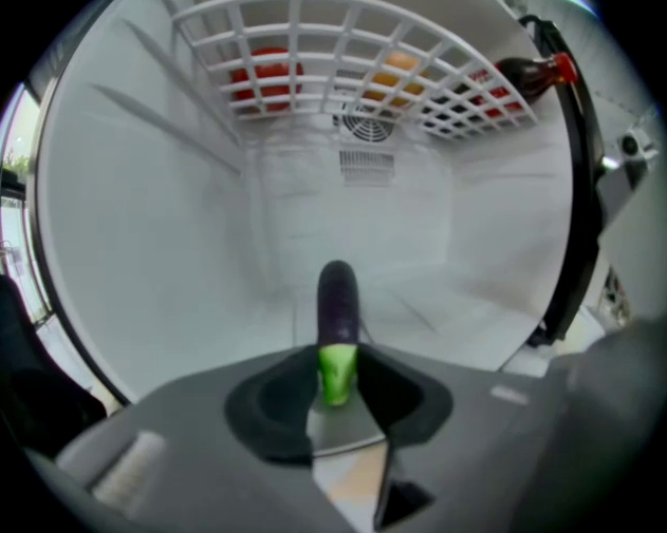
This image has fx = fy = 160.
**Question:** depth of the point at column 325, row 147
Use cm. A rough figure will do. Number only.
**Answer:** 19

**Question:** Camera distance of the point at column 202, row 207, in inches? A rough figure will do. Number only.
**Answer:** 4

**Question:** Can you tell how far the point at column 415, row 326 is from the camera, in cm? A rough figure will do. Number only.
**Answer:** 15

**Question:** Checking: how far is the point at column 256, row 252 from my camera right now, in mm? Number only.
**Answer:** 195

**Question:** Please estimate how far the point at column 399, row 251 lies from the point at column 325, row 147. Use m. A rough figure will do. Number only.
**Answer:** 0.19

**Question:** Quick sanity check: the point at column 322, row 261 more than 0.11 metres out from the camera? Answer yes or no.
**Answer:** Yes

